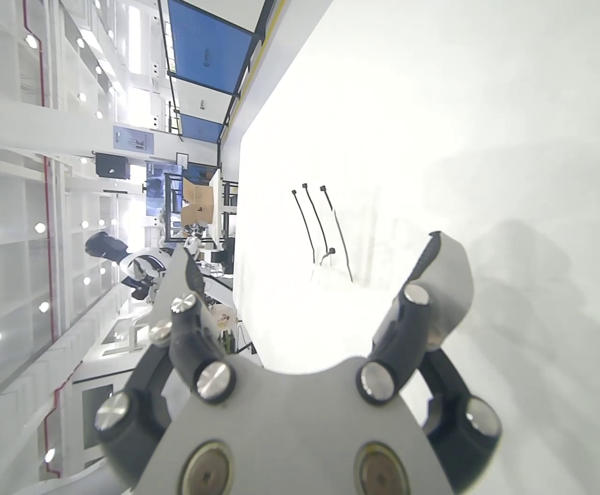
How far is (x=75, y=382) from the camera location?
4.20 meters

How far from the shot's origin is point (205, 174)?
4468 millimetres

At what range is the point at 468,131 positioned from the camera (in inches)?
4.97

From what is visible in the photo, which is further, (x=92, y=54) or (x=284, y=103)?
(x=92, y=54)

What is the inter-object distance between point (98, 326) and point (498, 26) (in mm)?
7348

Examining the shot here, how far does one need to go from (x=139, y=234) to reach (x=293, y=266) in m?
5.82

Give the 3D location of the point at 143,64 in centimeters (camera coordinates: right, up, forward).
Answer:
(-335.8, 361.2, 432.1)

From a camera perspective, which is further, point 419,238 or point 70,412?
point 70,412

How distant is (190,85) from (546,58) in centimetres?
411.9

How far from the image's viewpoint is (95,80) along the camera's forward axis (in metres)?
4.33

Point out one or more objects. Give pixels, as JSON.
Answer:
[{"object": "zip ties", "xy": [319, 226]}]

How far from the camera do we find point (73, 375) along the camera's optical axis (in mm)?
4221

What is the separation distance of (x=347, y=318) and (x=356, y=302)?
25mm

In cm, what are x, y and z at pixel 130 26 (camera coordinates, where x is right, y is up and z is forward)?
(-342.9, 417.0, 404.4)

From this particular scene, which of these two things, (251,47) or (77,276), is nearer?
(251,47)

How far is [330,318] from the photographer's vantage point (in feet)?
0.82

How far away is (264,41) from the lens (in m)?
2.32

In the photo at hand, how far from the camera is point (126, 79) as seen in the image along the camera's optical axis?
14.318 ft
